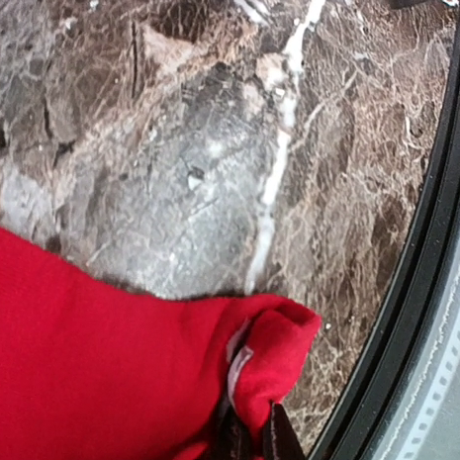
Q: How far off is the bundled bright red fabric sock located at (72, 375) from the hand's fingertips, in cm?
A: 5.3 cm
